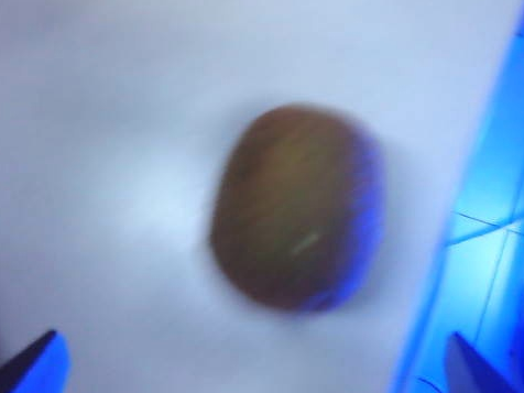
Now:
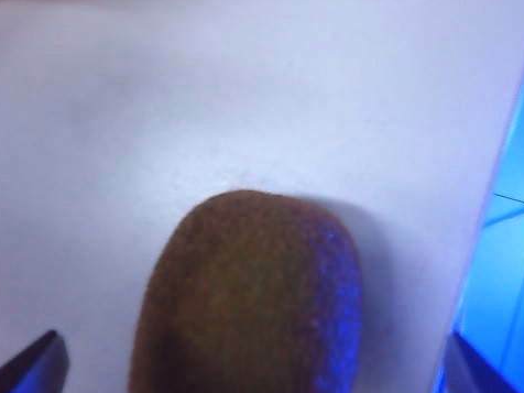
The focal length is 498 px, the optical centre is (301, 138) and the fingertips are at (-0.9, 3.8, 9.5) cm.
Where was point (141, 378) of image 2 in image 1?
[216, 231]
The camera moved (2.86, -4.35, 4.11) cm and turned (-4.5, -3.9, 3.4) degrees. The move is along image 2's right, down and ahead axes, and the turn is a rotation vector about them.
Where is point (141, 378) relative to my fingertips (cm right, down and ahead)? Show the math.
In image 1: (216, 231)
Lens distortion: small
Without the rotation = (216, 231) rotated by (4.5, 3.9, -3.4) degrees = (256, 194)
Shift in y = 194 − 378 = -184 px
Pixels from centre = 194 − 138 = 56 px
Depth = (focal length × move down − pixels from centre × move ahead) / shift = (498 × (-4.35) − 56 × 4.11) / (-184) = (-2166.3 − 230.16) / (-184) = -2396.46 / (-184) = 13.0 cm
Right of the camera = (x − centre x) × depth / focal length = (141 − 301) × 13.0 / 498 = -4.2 cm
Down from the camera = (y − centre y) × depth / focal length = (378 − 138) × 13.0 / 498 = 6.3 cm
From the fingertips = (right, down, depth) − fingertips = (-4.2, 6.3, 13.0) − (-0.9, 3.8, 9.5) = (-3.3, 2.5, 3.5) cm
Would closing now pinch that exact spot? no
